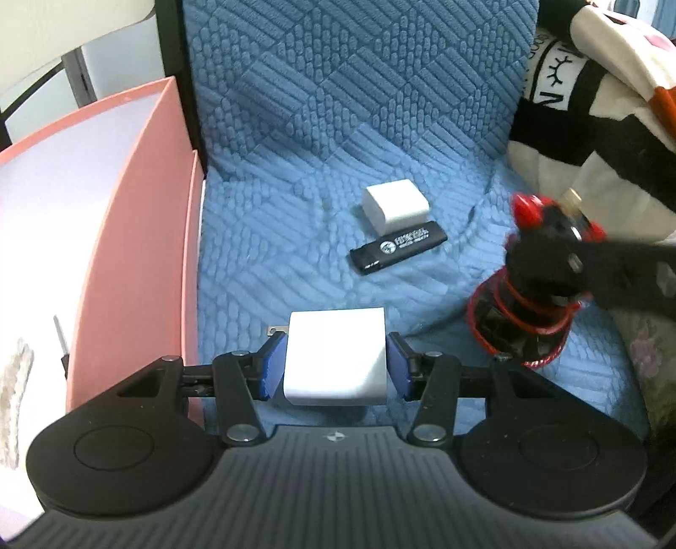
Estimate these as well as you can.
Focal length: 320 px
Prompt: Find the depth of the spot at pixel (327, 236). I need it in centimeters.
Response: roughly 26.1 centimeters

Prompt: I need to know which is nearer the camera, the spot at pixel (427, 247) or the spot at pixel (239, 188).
Response: the spot at pixel (427, 247)

Prompt: depth of the spot at pixel (384, 165)
I need it in centimeters.
Response: roughly 32.2 centimeters

Prompt: Tell me the distance between the spot at pixel (239, 188) and the spot at pixel (494, 260). I need it in centimeters.
Response: roughly 24.8 centimeters

Prompt: Is the spot at pixel (345, 275) further back in the scene than the spot at pixel (388, 363)? Yes or no?
Response: yes

Prompt: Please report the distance between the lens and the spot at pixel (494, 260). I need it in centimeters.
Response: roughly 25.0 centimeters

